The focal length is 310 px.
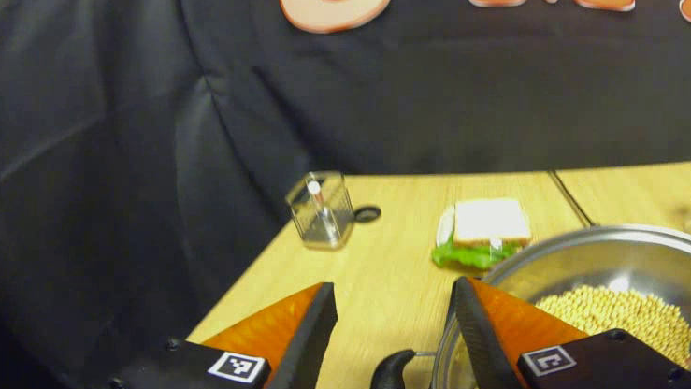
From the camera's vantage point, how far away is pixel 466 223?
0.405 meters

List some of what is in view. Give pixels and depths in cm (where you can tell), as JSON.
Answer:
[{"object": "plate", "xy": [445, 225], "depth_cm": 45.4}, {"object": "clear holder", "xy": [320, 208]}]

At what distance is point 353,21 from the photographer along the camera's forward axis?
51.9cm

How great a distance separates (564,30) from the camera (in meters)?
0.360

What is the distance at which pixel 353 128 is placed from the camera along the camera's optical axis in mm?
702

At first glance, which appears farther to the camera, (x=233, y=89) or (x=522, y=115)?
(x=233, y=89)

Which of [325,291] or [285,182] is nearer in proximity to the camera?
[325,291]

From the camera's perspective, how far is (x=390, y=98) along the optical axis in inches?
24.13

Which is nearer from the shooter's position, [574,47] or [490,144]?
[574,47]

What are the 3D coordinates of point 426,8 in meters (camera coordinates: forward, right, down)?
(0.447, 0.147, -0.396)

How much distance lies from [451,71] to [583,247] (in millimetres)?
475

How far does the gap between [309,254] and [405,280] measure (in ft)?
0.555

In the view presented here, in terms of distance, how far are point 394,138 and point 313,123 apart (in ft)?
0.687

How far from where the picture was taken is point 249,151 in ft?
2.504

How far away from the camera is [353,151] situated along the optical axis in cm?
75.0

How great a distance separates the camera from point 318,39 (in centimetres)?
57.5

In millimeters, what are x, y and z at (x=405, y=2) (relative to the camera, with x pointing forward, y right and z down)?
(452, 106, -414)

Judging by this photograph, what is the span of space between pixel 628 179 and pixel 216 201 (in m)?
0.926
